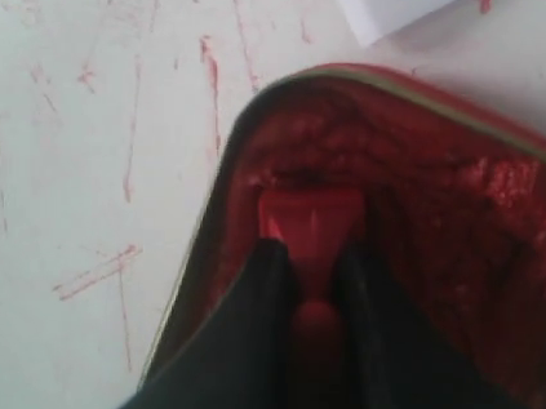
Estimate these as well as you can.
Question: What is the depth value of point 129,115?
Answer: Approximately 18.3 centimetres.

Question: Let me check the distance from point 173,36 to point 460,139.
Answer: Approximately 8.6 centimetres.

Question: Let me know the depth of point 460,139.
Answer: Approximately 12.2 centimetres.

